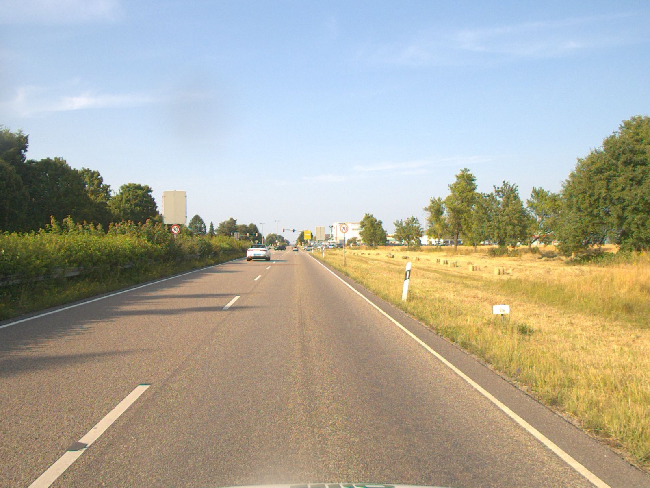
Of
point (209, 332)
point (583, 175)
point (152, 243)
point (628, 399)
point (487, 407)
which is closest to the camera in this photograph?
point (487, 407)

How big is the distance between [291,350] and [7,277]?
27.9 feet

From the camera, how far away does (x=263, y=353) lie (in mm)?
9016

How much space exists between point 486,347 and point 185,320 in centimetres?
591

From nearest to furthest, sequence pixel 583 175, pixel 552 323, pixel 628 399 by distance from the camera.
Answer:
1. pixel 628 399
2. pixel 552 323
3. pixel 583 175

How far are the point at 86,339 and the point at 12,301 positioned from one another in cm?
516

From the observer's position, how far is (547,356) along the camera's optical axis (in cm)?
902

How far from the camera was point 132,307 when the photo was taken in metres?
15.2

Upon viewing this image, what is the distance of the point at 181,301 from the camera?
16985mm

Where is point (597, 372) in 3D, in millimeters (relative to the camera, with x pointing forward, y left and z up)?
(7766, -3186, -1429)

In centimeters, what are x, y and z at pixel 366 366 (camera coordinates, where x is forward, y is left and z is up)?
(832, -52, -147)

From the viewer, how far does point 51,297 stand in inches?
595

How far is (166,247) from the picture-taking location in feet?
103

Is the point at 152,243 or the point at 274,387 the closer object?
the point at 274,387

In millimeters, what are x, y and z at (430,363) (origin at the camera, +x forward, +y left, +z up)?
(8539, -1356, -1477)

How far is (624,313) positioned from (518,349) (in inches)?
268

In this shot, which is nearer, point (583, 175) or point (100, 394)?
point (100, 394)

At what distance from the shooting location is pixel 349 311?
14829mm

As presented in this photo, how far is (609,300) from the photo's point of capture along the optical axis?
52.8ft

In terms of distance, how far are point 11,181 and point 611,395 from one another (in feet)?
185

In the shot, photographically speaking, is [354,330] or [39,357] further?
[354,330]

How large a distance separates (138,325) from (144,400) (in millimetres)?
5985

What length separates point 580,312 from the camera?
15.8 metres
